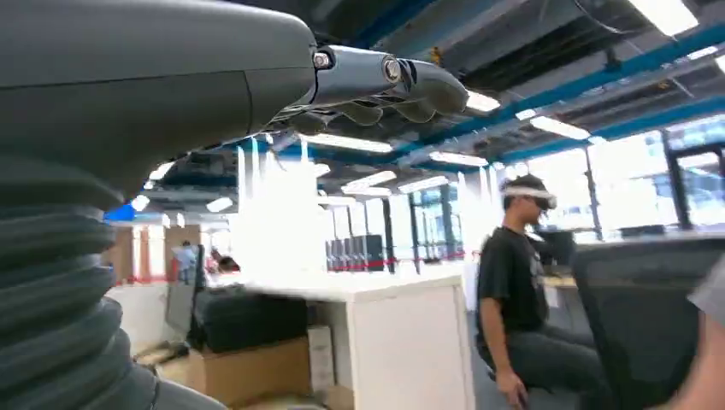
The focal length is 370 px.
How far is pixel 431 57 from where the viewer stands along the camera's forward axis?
105.50 inches

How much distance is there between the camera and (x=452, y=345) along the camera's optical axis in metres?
0.54

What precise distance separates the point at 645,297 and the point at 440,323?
1.568 feet

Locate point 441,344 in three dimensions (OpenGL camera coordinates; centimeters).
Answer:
(10.6, -20.0, -52.8)

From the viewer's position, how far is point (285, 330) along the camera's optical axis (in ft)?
2.58

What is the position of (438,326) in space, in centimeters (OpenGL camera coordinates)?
(10.1, -17.3, -52.8)

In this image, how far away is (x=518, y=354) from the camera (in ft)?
5.09

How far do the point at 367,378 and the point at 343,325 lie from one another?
356mm

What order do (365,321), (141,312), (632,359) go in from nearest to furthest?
1. (365,321)
2. (632,359)
3. (141,312)

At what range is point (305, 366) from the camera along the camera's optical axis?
806 millimetres

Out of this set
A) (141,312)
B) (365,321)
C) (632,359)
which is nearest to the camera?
(365,321)

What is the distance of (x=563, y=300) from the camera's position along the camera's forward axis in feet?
7.76

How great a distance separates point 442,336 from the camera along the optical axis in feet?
1.74

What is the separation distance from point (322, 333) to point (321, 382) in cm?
10.6

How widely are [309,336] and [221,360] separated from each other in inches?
7.39

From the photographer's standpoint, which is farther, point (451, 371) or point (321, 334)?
point (321, 334)

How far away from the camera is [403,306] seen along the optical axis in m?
0.50

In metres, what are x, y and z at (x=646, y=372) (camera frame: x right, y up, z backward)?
(0.517, -0.308, -0.671)

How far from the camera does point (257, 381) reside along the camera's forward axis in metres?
0.75

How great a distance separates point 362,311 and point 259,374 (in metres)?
0.42

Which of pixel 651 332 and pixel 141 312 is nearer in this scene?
pixel 651 332

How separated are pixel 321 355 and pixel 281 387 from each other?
105 mm
